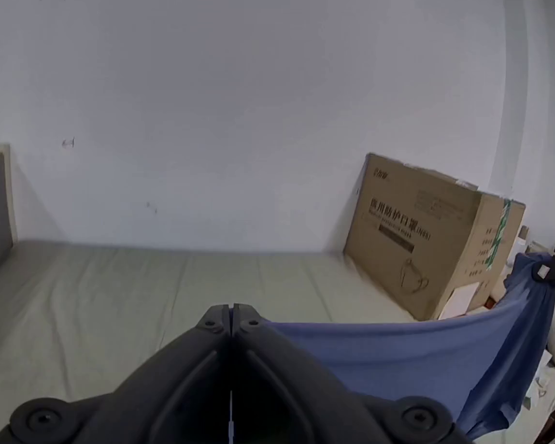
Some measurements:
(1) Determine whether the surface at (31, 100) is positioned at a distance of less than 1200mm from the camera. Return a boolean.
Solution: True
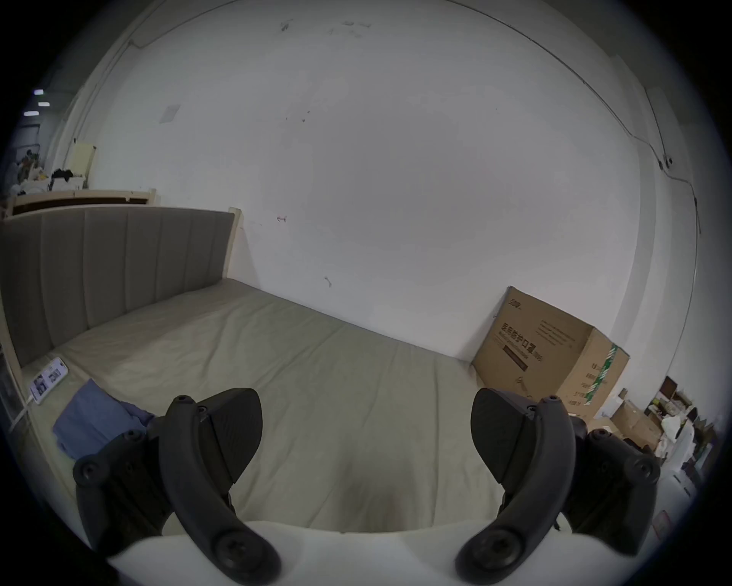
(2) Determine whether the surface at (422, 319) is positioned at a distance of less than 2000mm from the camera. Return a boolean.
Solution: True
